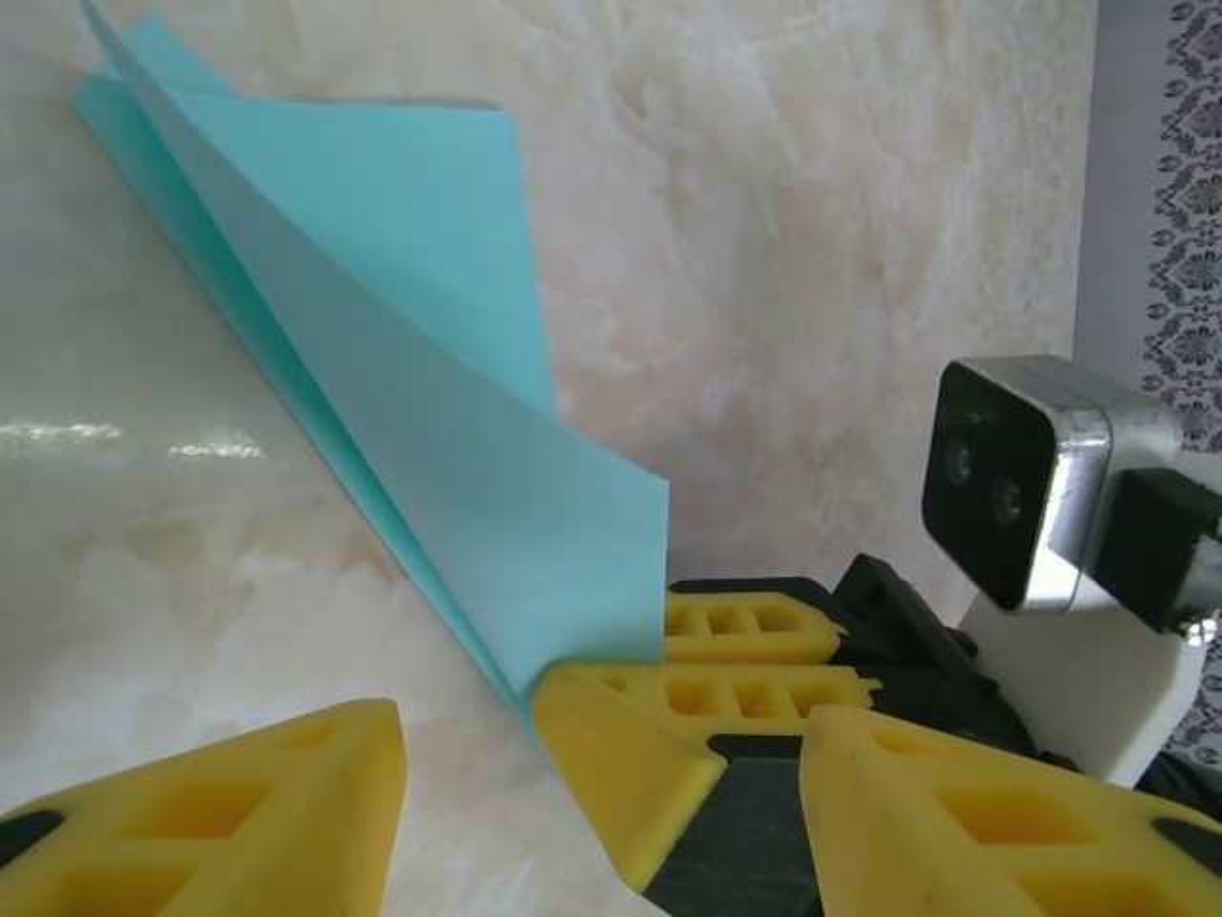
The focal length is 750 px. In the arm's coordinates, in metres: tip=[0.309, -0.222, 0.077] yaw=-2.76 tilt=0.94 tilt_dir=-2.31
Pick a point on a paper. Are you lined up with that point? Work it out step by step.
Paper: pixel (354, 237)
Where the gripper would land if it went straight down: (328, 634)
Offset right in the image ≈ 0.007 m
Offset up in the image ≈ 0.071 m
Image right, in the arm's axes = (cos(yaw), sin(yaw)) = (cos(-2.76), sin(-2.76)) = (-0.928, -0.372)
Image up, in the arm's axes = (-sin(yaw), cos(yaw)) = (0.372, -0.928)
Move = offset right × image right + offset up × image up = 0.007 × (-0.928, -0.372) + 0.071 × (0.372, -0.928) = (0.020, -0.068) m
New position = tip + move = (0.309, -0.222) + (0.020, -0.068) = (0.329, -0.290) m
Length of the move = √(0.020² + (-0.068)²) = 0.071 m
Lined up (within 0.02 m)? 0.071 ≥ 0.02, so no
